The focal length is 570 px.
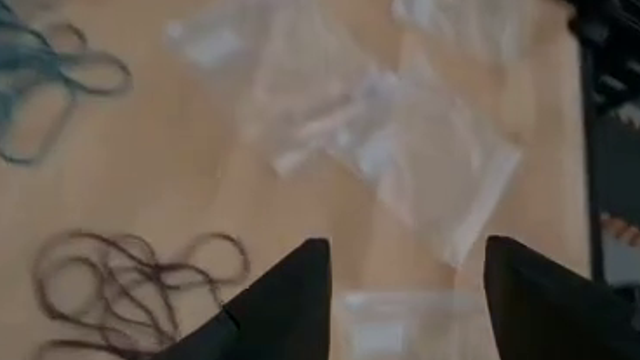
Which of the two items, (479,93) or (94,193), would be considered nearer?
(94,193)

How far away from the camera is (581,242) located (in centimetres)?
55.6

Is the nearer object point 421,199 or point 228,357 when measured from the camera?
point 228,357

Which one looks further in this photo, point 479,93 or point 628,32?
point 628,32

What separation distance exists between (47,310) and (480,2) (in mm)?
535

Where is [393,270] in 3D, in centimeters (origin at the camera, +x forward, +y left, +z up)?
(45.8, -6.1, -7.3)

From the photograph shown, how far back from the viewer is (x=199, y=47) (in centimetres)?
46.5

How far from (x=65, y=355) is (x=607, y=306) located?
344 mm

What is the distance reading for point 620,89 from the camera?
0.824 meters

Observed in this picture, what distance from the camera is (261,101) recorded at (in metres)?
0.469

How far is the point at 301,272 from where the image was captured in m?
0.089

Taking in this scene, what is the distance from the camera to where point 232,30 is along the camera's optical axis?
0.484m

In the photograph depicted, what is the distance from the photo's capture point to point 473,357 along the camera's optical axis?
0.456 metres

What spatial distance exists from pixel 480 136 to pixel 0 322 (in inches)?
16.78

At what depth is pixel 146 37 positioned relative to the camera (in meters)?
0.449

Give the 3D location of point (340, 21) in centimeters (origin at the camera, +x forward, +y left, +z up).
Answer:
(53.9, -2.0, 15.3)

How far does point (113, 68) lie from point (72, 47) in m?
0.031

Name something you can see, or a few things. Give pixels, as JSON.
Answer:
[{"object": "brown bands", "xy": [134, 291]}]
